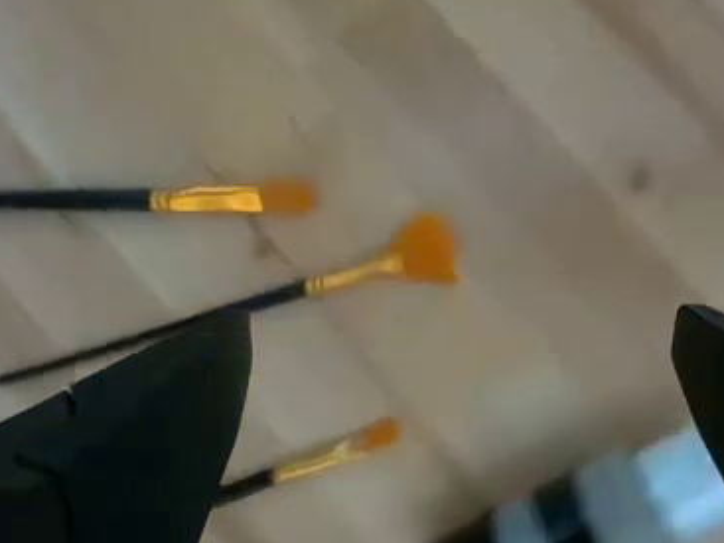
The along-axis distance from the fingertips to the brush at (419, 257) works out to 0.091 m.
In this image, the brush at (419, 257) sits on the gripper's left.
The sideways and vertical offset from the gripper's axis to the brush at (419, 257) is 0.011 m to the left and 0.024 m down.
